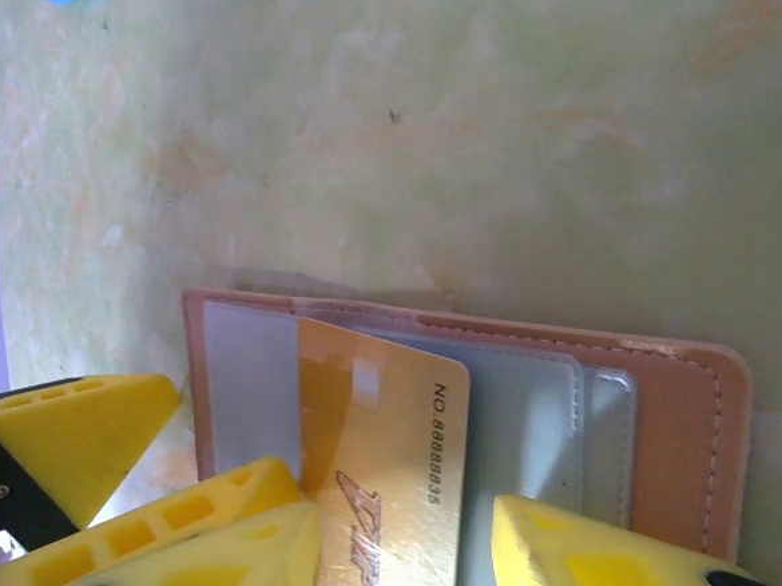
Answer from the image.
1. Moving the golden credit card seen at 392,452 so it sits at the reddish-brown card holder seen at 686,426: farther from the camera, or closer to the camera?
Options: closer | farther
closer
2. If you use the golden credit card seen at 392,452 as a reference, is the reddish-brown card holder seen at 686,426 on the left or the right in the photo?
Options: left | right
right
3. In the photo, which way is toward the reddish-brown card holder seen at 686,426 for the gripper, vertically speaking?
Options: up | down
up
